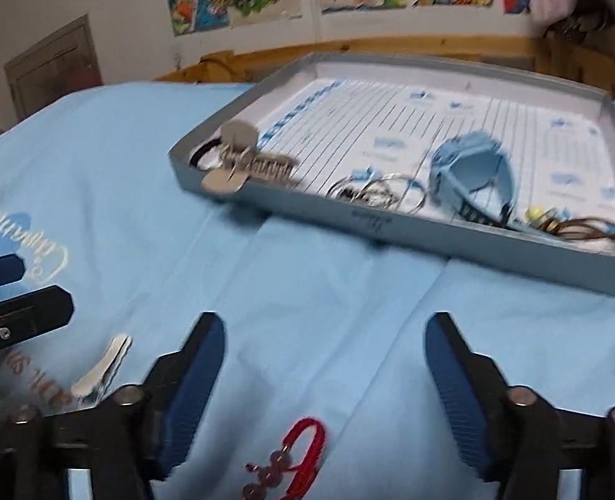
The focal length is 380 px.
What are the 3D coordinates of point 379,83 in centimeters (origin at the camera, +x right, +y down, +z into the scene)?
(8.1, -18.9, 40.3)

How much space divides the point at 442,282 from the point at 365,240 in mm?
60

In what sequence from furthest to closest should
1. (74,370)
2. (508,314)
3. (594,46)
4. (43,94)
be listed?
(43,94) > (594,46) > (74,370) > (508,314)

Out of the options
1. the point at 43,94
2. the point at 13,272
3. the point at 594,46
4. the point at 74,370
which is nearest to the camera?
the point at 74,370

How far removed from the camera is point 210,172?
0.252 m

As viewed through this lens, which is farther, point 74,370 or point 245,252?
point 245,252

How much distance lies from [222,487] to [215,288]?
127 millimetres

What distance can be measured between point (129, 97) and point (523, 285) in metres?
0.444

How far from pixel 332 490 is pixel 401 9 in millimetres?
1136

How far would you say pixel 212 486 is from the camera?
0.123 metres

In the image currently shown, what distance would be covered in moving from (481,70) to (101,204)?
400 mm

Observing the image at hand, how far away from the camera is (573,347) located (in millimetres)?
134

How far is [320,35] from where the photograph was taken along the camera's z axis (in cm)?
103.5

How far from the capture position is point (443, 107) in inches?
13.39

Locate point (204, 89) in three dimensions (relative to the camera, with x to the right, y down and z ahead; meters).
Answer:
(-0.126, -0.191, 0.422)

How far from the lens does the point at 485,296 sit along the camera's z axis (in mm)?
174

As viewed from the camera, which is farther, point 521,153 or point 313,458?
point 521,153

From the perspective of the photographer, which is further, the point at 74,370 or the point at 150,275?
the point at 150,275

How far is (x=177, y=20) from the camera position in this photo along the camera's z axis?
1137mm

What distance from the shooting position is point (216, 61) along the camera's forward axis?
109.7cm

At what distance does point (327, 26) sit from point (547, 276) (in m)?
1.083

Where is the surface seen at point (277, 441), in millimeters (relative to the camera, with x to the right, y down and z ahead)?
(-12, 77, 141)

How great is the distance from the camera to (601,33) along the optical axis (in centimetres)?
53.5
